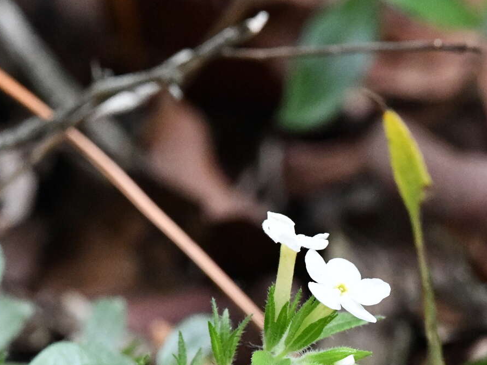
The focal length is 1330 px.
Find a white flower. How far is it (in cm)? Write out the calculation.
Position in the image: (344, 285)
Edge pixels: (306, 265), (377, 303)
Span in pixels = √((377 - 306)² + (303 - 265)²) = 81 px
Physical span ≈ 1.4 cm
Depth = focal length × physical span / span in pixels = 1330 × 1.4 / 81 = 23.0 cm
